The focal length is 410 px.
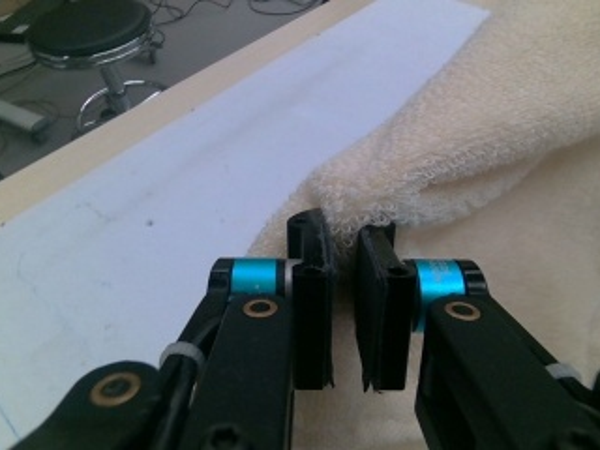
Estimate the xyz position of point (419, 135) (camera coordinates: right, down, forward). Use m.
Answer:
(0.036, -0.027, 0.122)

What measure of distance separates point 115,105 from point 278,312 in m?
1.399

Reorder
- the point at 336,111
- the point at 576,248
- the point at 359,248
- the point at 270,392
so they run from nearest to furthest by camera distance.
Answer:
the point at 270,392, the point at 359,248, the point at 576,248, the point at 336,111

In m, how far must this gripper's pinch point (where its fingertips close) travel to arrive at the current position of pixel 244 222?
0.219

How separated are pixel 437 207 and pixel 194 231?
0.762 ft

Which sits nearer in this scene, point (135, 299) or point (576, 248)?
point (576, 248)

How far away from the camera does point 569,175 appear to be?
0.539ft

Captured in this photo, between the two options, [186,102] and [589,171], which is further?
[186,102]

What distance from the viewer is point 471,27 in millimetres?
515

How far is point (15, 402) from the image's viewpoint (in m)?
0.243

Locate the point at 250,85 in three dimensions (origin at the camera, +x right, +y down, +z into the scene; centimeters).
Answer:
(-5.5, -15.3, 44.7)

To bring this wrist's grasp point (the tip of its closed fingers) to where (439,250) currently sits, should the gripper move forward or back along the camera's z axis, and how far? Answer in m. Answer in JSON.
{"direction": "forward", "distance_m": 0.022}

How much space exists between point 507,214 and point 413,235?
0.162ft

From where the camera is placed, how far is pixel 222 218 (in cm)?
32.8

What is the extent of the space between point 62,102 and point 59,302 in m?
1.523

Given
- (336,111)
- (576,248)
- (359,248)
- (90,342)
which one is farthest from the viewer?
(336,111)

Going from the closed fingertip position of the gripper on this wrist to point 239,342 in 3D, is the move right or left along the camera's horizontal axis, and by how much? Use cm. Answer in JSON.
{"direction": "left", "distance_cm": 1.8}

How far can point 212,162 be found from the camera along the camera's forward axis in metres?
0.371

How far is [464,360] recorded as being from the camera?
58mm

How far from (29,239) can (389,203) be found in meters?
0.320

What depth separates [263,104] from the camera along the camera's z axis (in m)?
0.423

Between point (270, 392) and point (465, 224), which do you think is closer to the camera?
point (270, 392)

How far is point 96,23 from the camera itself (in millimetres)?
1035

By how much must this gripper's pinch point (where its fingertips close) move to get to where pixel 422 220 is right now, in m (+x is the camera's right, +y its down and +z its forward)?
(0.028, -0.009, 0.010)

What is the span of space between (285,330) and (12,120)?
1.696 meters

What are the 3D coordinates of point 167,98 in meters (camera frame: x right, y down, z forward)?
(-0.147, -0.141, 0.450)

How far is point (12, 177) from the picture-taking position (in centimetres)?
38.1
